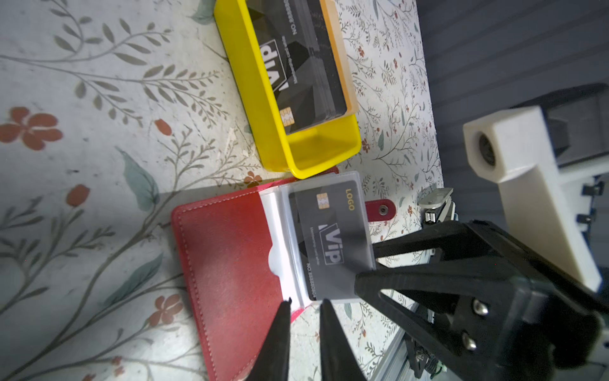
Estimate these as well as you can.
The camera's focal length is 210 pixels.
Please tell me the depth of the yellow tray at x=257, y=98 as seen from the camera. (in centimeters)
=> 14.0 cm, roughly.
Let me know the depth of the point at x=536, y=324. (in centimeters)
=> Roughly 10.4 cm from the viewpoint.
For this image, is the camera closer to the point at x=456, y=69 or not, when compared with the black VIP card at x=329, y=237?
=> Nope
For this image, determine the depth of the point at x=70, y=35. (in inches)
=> I'd estimate 3.9 in.
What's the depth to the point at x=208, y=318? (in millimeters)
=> About 122 mm.
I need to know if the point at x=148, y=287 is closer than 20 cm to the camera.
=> Yep
